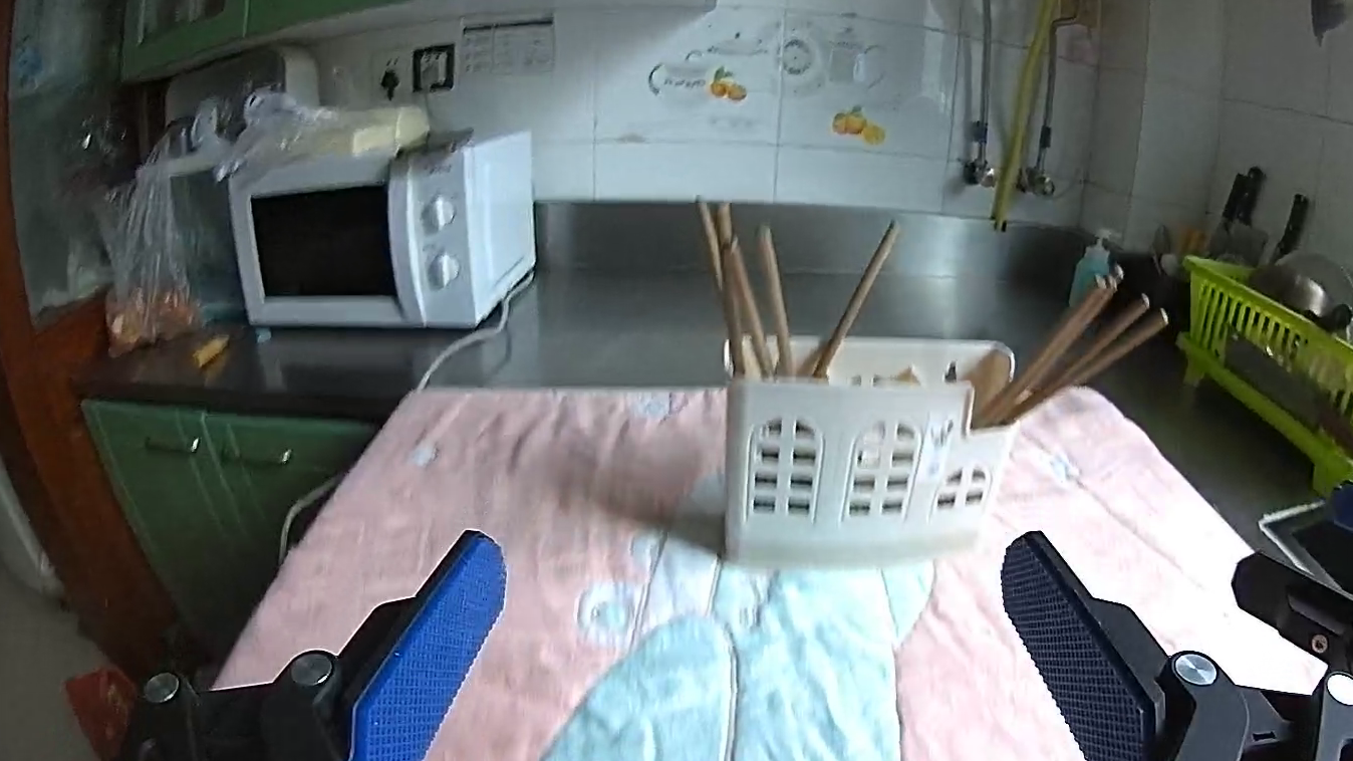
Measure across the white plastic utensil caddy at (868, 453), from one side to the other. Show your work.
Physical size ≈ 15.7 cm
Opposite edges: (867, 565), (870, 339)
Size in pixels = √((870 - 867)² + (565 - 339)²) = 226 px
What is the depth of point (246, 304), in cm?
73.7
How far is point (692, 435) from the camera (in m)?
0.57
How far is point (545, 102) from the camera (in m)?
1.01
